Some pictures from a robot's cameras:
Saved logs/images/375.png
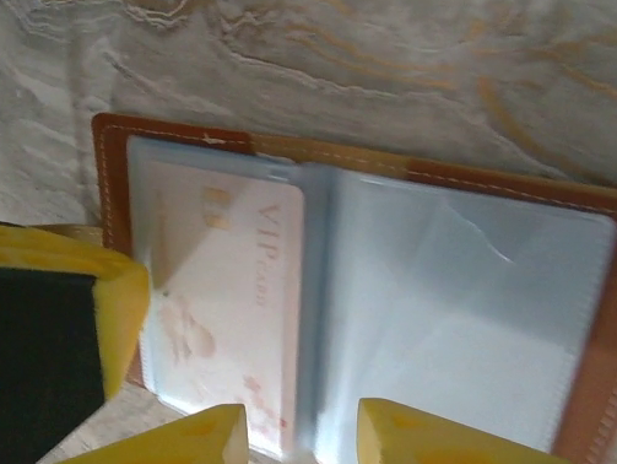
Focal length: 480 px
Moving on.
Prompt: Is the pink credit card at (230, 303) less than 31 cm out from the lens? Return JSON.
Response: {"result": true}

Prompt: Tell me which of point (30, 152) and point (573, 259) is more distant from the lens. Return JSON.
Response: {"result": "point (30, 152)"}

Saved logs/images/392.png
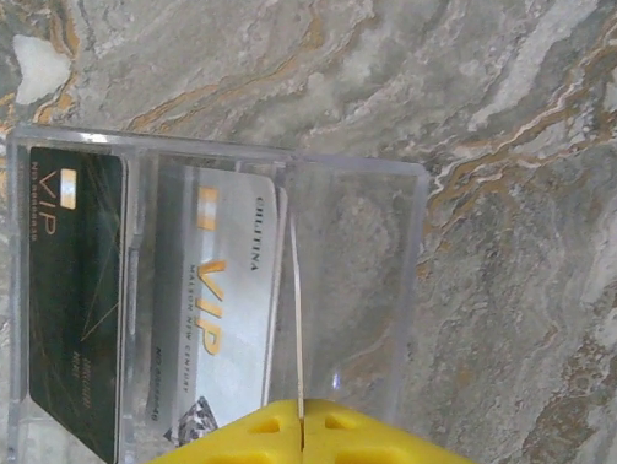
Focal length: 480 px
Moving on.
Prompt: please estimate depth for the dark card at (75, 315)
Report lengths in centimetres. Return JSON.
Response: {"result_cm": 13.2}

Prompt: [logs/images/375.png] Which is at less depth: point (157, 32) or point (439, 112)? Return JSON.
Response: {"result": "point (439, 112)"}

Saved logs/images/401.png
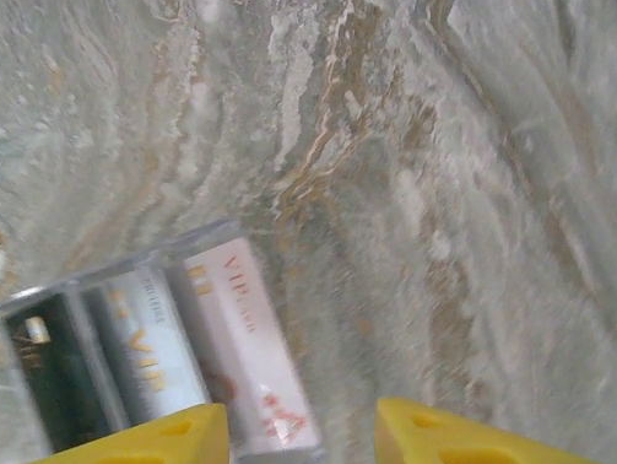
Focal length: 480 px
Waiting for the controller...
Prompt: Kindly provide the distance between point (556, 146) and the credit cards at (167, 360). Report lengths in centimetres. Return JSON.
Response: {"result_cm": 26.0}

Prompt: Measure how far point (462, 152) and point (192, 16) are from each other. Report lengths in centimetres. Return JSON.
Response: {"result_cm": 17.0}

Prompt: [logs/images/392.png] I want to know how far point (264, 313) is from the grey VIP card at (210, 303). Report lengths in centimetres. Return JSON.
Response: {"result_cm": 1.7}

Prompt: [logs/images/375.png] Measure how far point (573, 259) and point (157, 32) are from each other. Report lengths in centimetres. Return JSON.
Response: {"result_cm": 12.5}

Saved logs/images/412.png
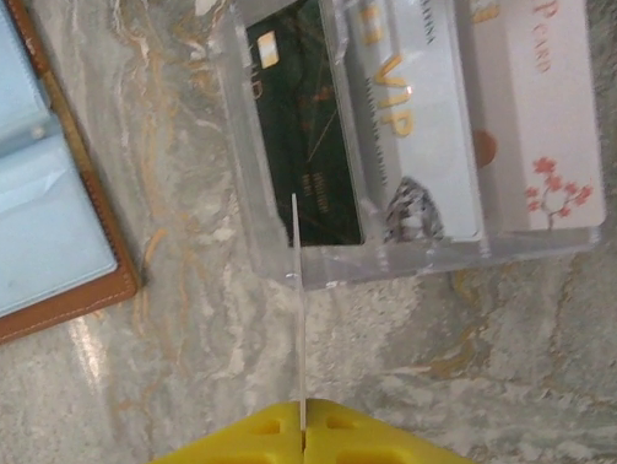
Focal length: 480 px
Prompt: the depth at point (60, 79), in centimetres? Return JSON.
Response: {"result_cm": 20.3}

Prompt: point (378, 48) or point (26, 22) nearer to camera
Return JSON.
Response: {"result": "point (378, 48)"}

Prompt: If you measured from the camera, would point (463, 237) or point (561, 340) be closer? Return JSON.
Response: {"result": "point (463, 237)"}

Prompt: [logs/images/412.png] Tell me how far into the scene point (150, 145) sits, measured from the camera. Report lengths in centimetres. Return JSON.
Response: {"result_cm": 20.7}

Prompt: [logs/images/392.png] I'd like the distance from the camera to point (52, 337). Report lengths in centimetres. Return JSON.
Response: {"result_cm": 14.0}

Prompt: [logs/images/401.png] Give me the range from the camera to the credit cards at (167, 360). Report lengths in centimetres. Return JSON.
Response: {"result_cm": 18.7}

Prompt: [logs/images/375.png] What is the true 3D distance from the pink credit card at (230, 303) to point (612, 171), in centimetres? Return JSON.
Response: {"result_cm": 10.2}

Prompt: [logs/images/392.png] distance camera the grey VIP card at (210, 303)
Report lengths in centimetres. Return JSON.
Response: {"result_cm": 12.1}

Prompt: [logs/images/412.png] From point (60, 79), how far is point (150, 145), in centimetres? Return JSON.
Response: {"result_cm": 4.7}

